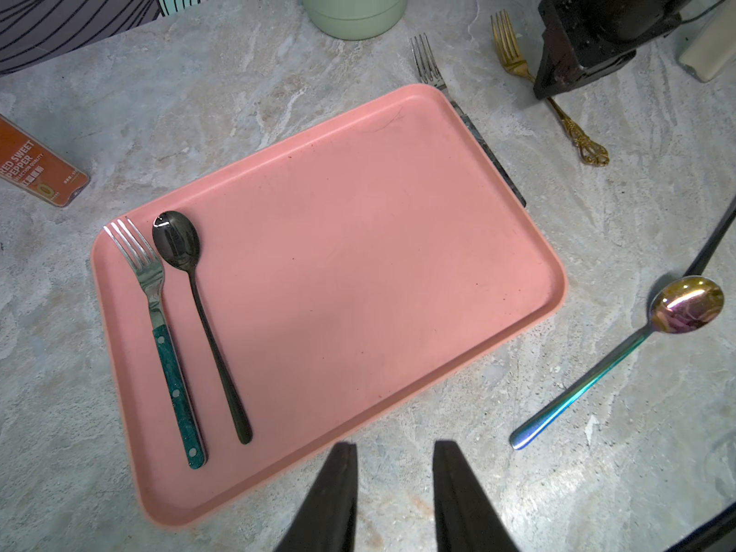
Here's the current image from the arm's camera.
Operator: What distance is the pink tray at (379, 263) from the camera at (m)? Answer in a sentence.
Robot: The pink tray at (379, 263) is at a depth of 0.290 m.
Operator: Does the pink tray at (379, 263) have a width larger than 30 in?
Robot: no
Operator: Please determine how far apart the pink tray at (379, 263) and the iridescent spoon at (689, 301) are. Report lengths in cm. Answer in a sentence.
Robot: Taking depth into account, the pink tray at (379, 263) and the iridescent spoon at (689, 301) are 26.3 cm apart.
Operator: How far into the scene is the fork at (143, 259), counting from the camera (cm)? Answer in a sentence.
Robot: Along the camera's viewing axis, the fork at (143, 259) is 29.5 cm out.
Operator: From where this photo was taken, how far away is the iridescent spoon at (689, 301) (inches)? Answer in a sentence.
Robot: The z-distance from the camera to the iridescent spoon at (689, 301) is 10.1 in.
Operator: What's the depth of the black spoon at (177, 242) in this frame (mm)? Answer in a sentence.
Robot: From the lens, the black spoon at (177, 242) is about 286 mm away.
